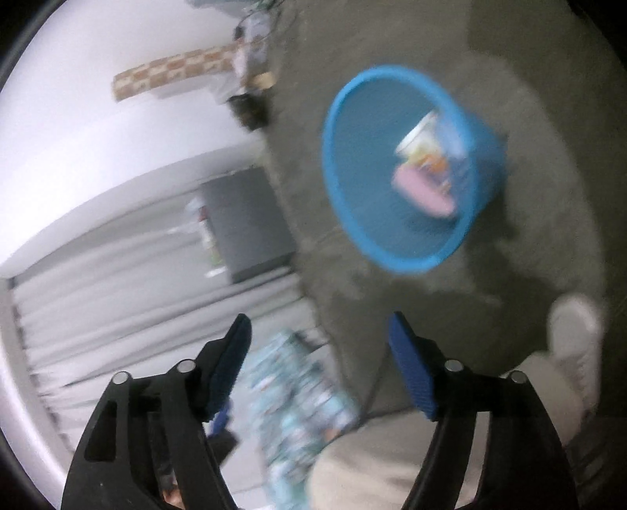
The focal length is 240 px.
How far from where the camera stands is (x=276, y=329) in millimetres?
1354

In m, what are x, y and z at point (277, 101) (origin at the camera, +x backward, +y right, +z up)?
(-0.851, -0.164, 0.663)

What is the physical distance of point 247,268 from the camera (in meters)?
1.168

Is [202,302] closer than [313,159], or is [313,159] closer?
[313,159]

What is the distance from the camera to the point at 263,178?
128.8 centimetres

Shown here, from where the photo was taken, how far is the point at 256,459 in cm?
115.7

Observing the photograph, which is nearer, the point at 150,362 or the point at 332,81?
the point at 332,81

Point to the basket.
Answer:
(361, 130)

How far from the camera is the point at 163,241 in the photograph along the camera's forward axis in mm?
1359

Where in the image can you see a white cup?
(421, 137)

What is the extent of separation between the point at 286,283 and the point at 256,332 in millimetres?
337

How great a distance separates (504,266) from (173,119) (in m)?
1.658

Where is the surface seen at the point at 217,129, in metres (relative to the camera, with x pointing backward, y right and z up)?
(-1.164, -0.568, 0.746)

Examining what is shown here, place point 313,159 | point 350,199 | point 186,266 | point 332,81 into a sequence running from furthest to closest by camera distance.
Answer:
1. point 186,266
2. point 313,159
3. point 332,81
4. point 350,199

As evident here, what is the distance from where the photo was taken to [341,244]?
2.639ft

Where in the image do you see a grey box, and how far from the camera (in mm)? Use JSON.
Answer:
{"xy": [247, 220], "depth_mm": 1211}

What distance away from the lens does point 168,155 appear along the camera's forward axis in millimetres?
1063

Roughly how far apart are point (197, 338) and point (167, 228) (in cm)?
74.2

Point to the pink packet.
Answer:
(423, 192)

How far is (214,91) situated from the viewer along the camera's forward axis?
106.7cm

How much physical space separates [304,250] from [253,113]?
2.379 feet
